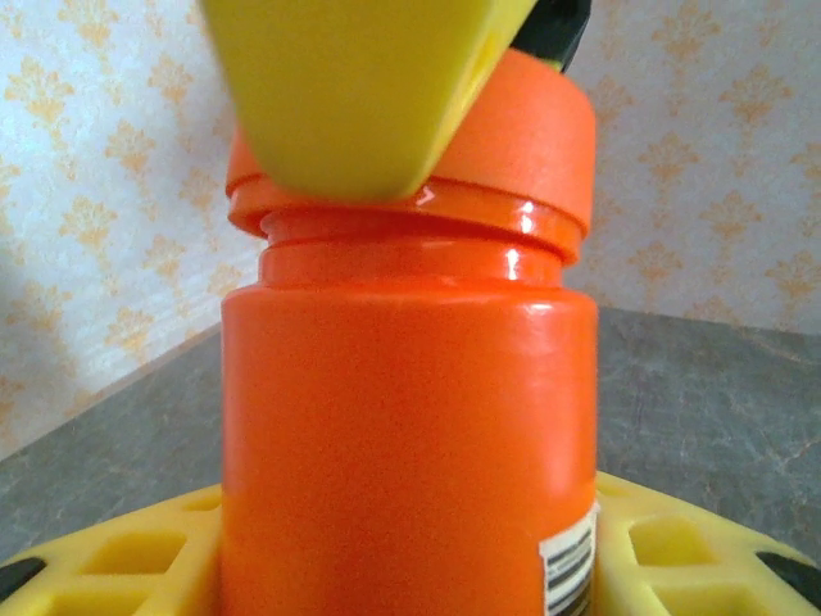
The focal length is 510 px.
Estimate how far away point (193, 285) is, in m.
0.63
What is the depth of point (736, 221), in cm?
54.5
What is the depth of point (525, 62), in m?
0.05
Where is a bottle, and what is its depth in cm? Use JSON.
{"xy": [411, 438], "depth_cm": 5.0}
